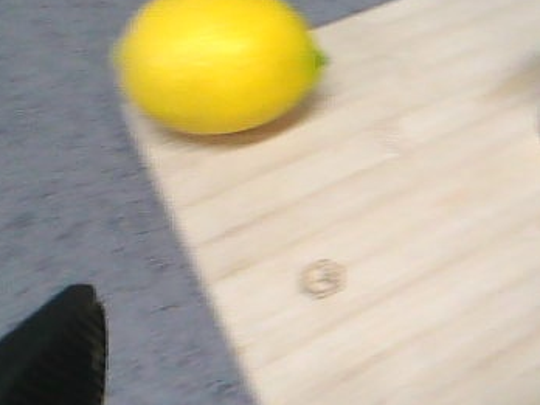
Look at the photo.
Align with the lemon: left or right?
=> left
